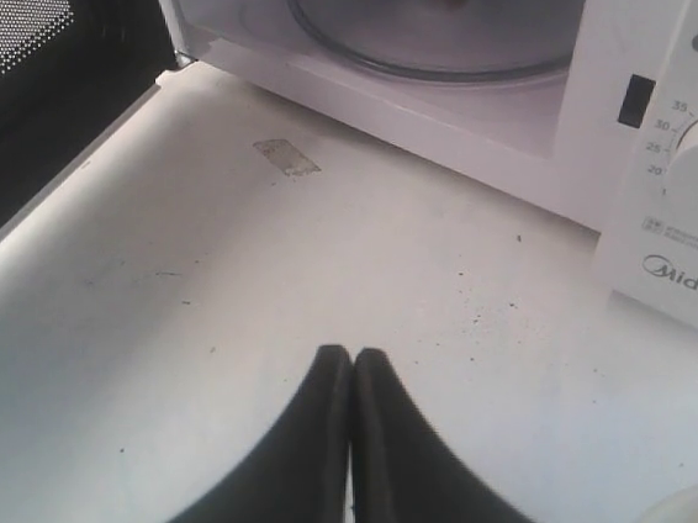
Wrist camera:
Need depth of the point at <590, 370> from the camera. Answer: ~11.3 inches.
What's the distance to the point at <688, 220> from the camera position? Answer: ~9.1 inches.
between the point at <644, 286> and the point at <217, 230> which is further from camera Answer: The point at <217, 230>.
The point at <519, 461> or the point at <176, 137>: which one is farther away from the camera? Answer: The point at <176, 137>.
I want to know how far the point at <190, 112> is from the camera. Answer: ~18.3 inches.
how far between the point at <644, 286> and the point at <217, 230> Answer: ~9.4 inches.
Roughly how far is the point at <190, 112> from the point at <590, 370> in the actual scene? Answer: ~13.3 inches.
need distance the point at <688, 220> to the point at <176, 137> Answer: ~13.5 inches.
